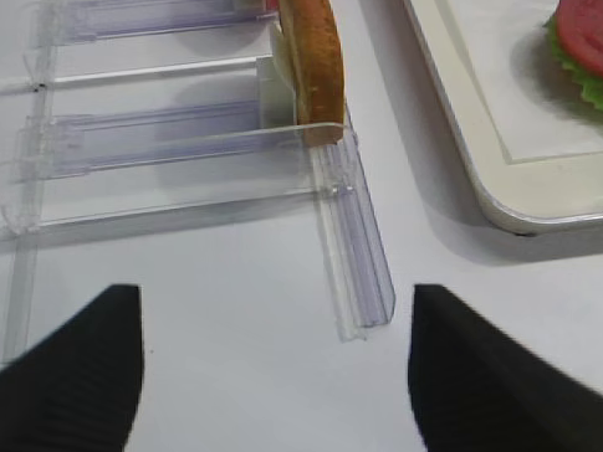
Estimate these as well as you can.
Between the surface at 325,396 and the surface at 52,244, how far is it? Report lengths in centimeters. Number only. 16
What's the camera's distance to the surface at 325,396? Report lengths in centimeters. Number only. 28
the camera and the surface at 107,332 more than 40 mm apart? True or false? true
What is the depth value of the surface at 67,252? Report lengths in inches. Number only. 12
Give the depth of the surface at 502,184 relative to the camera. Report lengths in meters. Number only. 0.33
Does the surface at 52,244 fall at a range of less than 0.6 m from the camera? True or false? true
